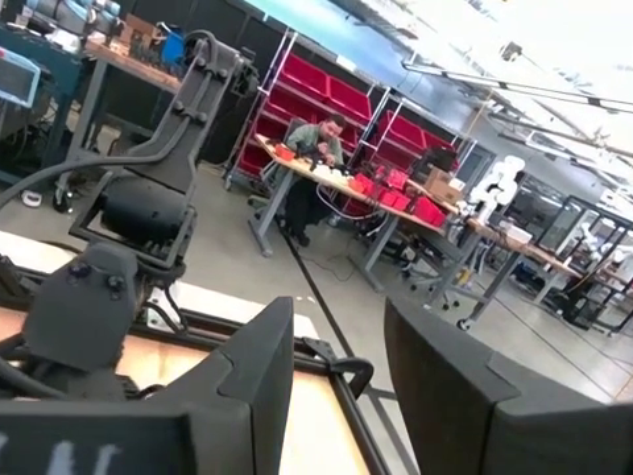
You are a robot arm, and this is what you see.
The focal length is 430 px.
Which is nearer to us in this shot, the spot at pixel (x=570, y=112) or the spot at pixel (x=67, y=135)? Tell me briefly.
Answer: The spot at pixel (x=67, y=135), by the look of it.
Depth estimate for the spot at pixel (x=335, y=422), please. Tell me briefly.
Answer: Maybe 0.647m.
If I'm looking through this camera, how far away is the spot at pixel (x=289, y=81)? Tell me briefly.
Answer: Close to 4.324m.
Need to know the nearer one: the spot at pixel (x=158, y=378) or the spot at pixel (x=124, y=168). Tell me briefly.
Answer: The spot at pixel (x=124, y=168), it seems.
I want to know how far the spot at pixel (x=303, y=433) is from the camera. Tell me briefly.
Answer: 0.594m or so.
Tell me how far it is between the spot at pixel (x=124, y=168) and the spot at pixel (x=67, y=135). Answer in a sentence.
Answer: That's roughly 2.959m.
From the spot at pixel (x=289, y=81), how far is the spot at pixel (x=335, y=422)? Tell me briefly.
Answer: About 4.131m, straight-line.
